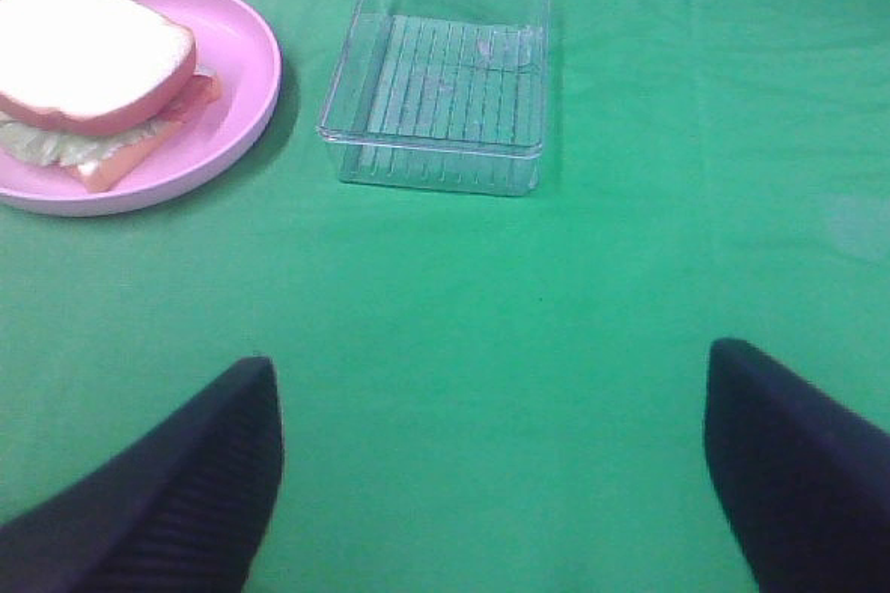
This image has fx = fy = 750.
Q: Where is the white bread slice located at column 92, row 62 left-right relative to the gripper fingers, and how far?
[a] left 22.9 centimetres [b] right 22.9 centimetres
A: a
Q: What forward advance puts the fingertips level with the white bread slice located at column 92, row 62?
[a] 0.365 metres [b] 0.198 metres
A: a
